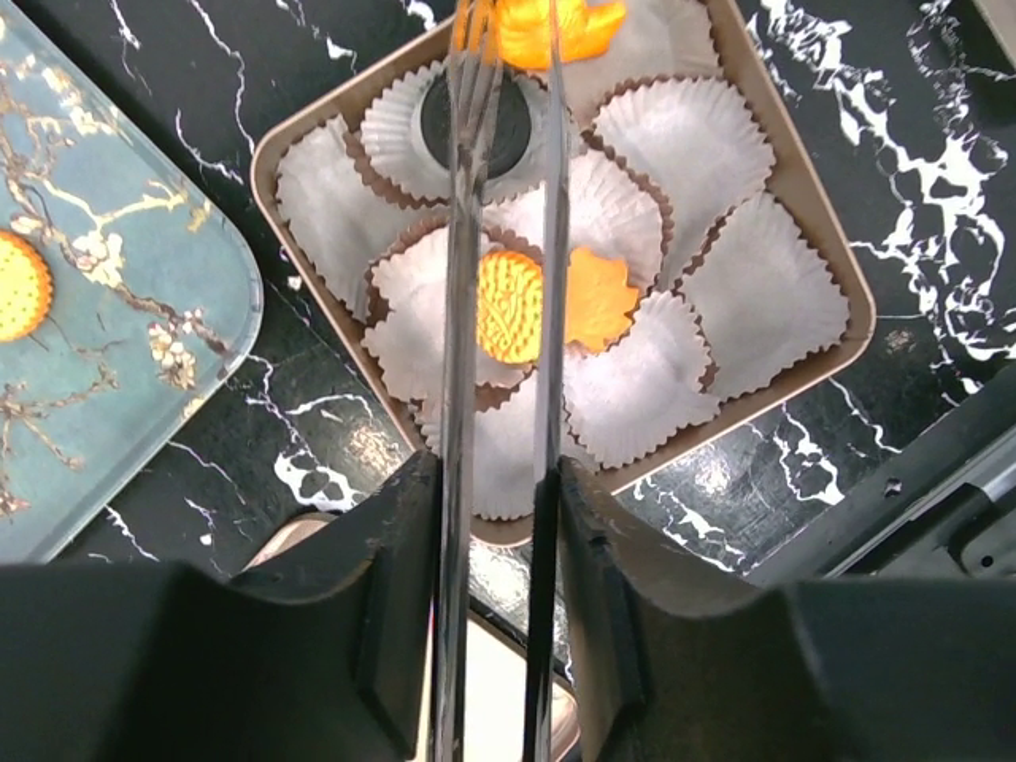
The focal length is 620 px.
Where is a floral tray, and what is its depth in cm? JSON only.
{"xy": [153, 321], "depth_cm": 28.1}
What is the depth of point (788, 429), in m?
0.302
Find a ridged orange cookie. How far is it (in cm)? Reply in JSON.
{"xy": [26, 281], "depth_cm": 26.5}
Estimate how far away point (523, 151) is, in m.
0.263
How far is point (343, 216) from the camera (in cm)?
25.3
